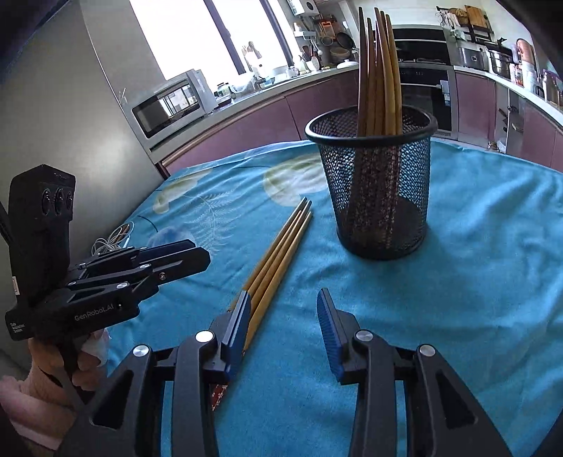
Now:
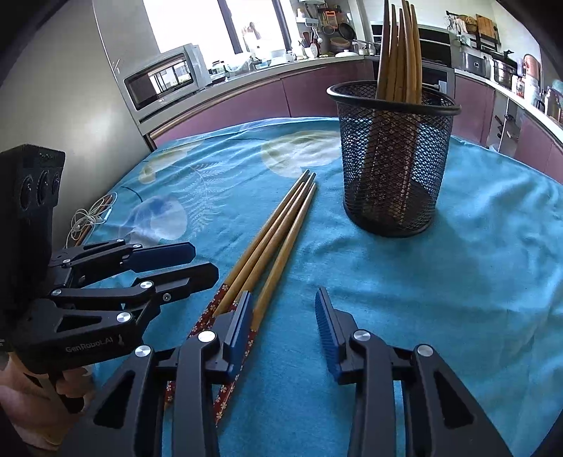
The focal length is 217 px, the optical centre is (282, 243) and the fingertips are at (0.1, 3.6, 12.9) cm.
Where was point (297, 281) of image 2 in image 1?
[291, 306]
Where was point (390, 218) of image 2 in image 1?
[377, 244]
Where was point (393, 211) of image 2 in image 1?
[379, 236]
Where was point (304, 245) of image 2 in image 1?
[298, 273]
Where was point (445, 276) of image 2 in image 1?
[434, 297]
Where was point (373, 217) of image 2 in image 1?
[361, 243]
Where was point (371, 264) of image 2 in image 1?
[360, 288]
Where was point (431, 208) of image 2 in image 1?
[420, 229]
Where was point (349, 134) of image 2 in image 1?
[333, 167]
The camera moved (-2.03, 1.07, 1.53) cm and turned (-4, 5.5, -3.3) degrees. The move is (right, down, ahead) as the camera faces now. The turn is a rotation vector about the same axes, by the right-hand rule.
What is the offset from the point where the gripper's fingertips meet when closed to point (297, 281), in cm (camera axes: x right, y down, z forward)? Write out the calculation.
Same point in image 1: (291, 306)
Lens distortion: small
Without the rotation = (291, 306) rotated by (4, -5.5, 3.3) degrees = (267, 290)
Disparity in x = 267 − 297 = -30 px
Pixels from centre = 267 − 282 = -15 px
Depth = (focal length × move right − pixels from centre × move ahead) / disparity = (217 × (-2.03) − (-15) × 1.53) / (-30) = (-440.51 − (-22.95)) / (-30) = -417.56 / (-30) = 13.9 cm
Right of the camera = (x − centre x) × depth / focal length = (297 − 282) × 13.9 / 217 = 1.0 cm
Down from the camera = (y − centre y) × depth / focal length = (281 − 243) × 13.9 / 217 = 2.4 cm
Offset = (right, down, depth) − fingertips = (1.0, 2.4, 13.9) − (0.1, 3.6, 12.9) = (0.9, -1.2, 1.0) cm
Between the fingers? maybe
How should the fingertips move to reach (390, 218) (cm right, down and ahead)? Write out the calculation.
Same point in image 1: (377, 244)
Lens distortion: too large to triangulate
Depth ≈ 13.6 cm
Right of the camera ≈ 7.5 cm
Down from the camera ≈ -1.7 cm
Offset = (right, down, depth) − fingertips = (7.5, -1.7, 13.6) − (0.1, 3.6, 12.9) = (7.4, -5.3, 0.7) cm
Between the fingers? no
